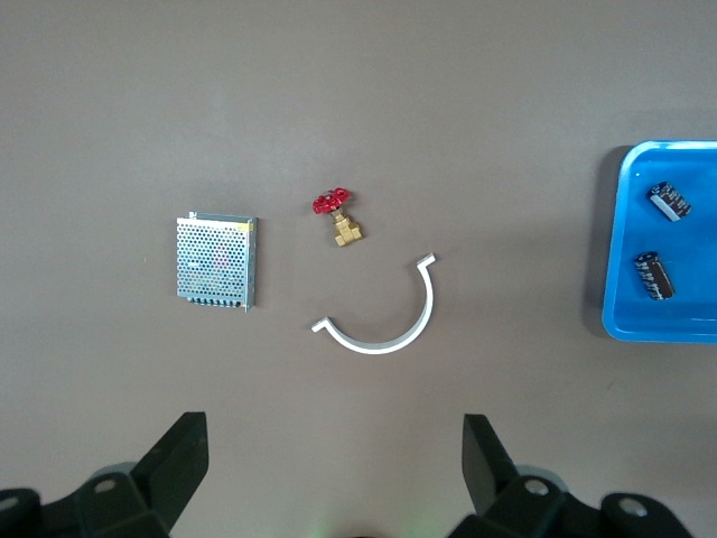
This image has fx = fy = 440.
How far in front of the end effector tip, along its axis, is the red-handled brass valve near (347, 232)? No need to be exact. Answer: About 0.43m
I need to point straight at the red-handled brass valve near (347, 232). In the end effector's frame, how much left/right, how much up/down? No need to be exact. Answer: Left 0.01m / up 0.08m
